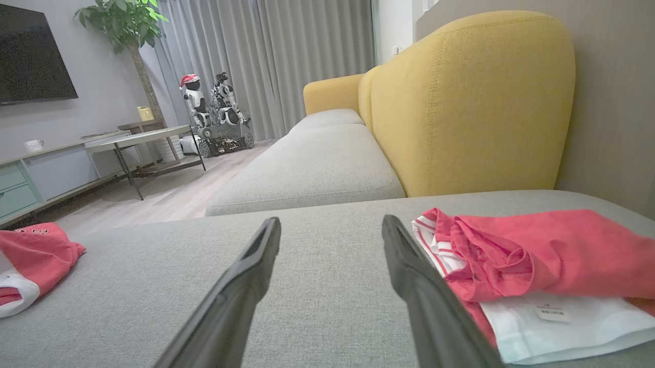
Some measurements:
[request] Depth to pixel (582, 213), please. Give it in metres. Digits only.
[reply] 0.23
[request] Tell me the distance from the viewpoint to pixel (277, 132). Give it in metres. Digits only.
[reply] 3.78
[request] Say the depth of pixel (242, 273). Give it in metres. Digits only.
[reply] 0.08
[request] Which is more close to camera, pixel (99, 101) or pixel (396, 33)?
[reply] pixel (396, 33)
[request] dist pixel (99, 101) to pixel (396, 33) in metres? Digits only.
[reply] 2.99
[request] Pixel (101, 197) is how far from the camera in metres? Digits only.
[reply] 2.21
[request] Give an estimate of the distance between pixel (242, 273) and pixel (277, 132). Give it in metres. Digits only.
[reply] 3.93
